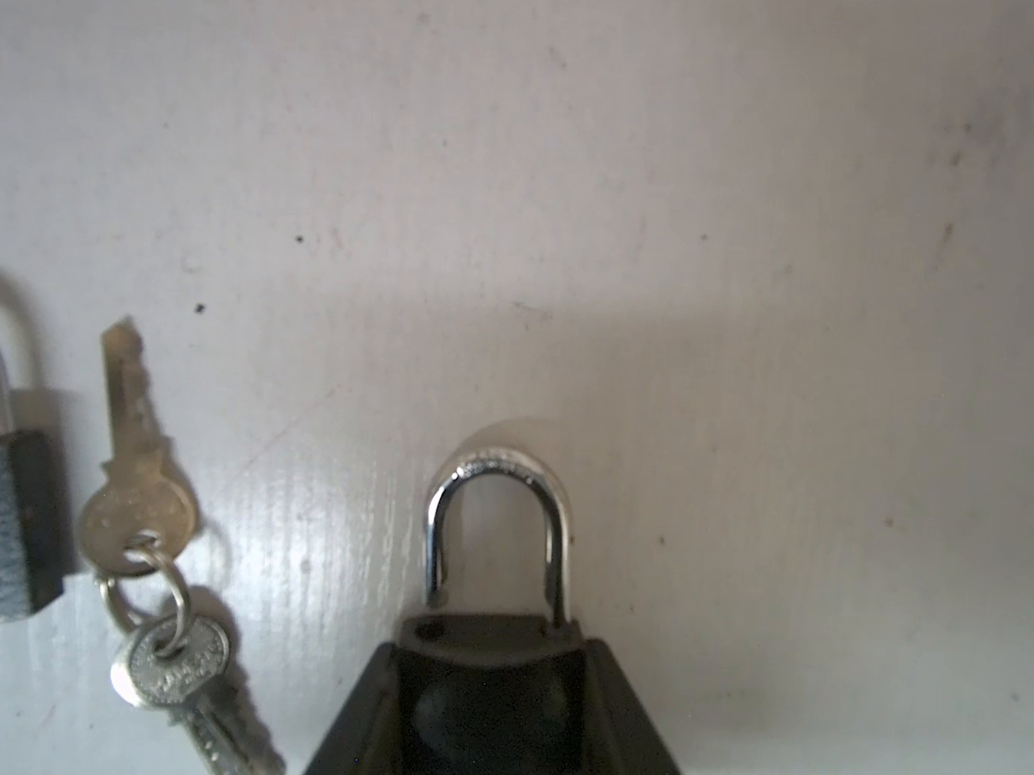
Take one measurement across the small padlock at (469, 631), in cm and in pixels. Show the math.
Actual size ≈ 3.2 cm
Endpoints: (399, 633), (579, 628)
Size in the image = √((579 − 399)² + (633 − 628)²) = 180 px
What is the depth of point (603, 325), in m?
0.090
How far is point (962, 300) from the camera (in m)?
0.091
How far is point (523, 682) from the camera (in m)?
0.082
